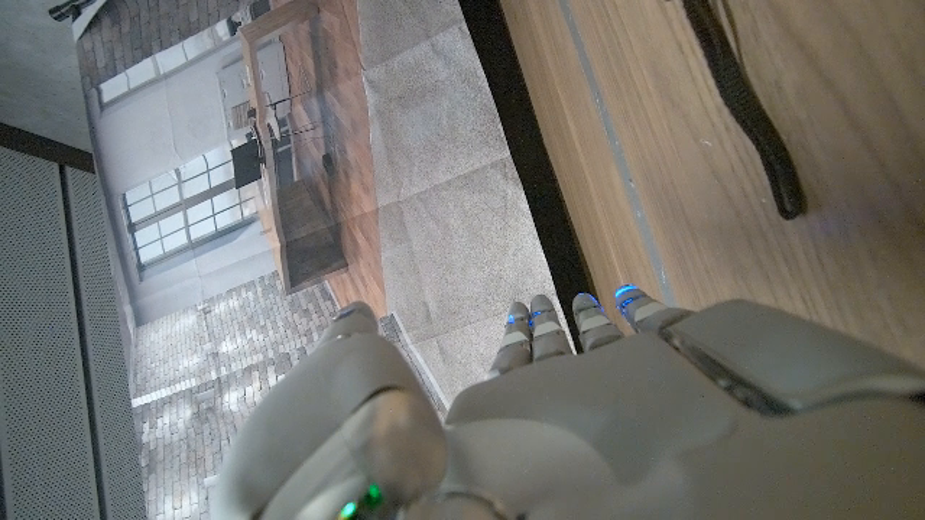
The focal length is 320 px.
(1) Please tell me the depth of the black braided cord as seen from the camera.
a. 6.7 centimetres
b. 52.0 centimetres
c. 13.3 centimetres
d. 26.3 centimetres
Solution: c
